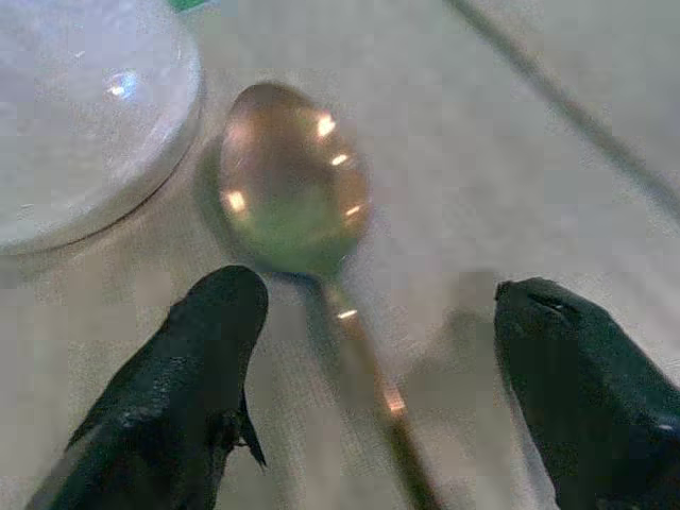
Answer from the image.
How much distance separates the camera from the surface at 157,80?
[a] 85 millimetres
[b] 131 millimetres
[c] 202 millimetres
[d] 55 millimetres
b
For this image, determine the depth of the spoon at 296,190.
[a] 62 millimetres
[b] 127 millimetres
b
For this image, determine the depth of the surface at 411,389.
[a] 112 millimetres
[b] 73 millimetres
a
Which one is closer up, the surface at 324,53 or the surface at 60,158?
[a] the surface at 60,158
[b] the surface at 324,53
a
